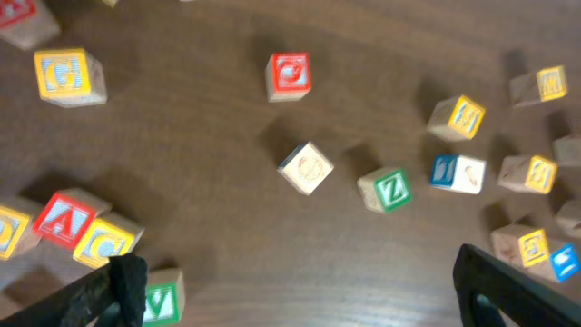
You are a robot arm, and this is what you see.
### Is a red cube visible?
yep

